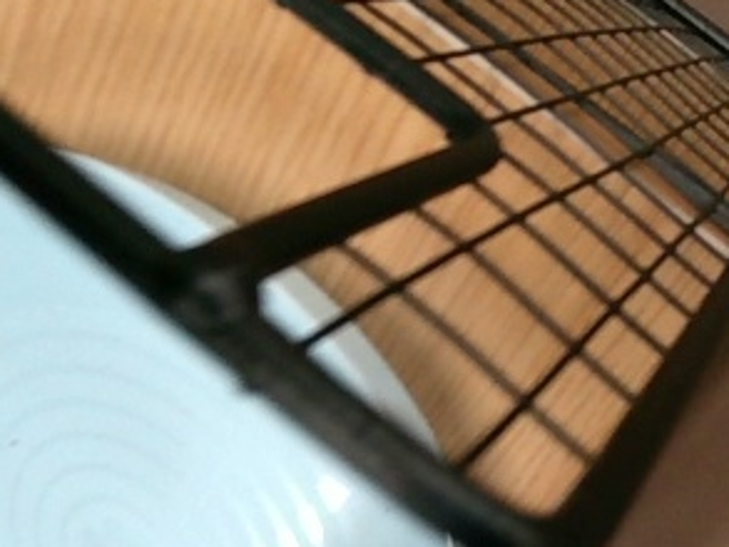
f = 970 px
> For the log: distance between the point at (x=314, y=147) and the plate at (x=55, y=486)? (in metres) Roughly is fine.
0.10 metres
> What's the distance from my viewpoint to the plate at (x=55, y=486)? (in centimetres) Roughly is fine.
21 centimetres
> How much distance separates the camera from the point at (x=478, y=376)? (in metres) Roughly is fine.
0.16 metres
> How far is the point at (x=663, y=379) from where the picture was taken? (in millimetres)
84 millimetres
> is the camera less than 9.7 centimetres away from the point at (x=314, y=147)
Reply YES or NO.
NO
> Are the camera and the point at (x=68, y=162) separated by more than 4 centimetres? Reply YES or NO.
YES
